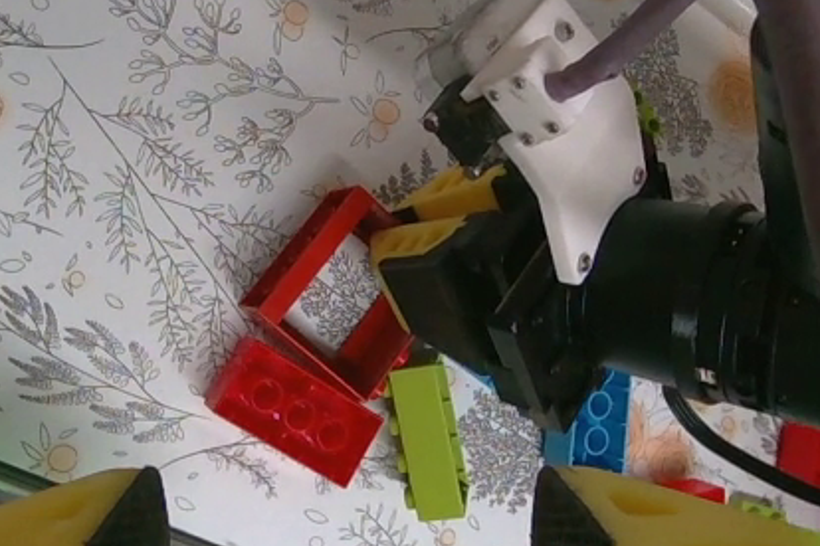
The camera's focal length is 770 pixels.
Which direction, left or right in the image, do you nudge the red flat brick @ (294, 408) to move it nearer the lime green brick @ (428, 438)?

Right.

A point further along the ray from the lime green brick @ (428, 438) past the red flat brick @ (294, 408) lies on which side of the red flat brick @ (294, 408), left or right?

Left.

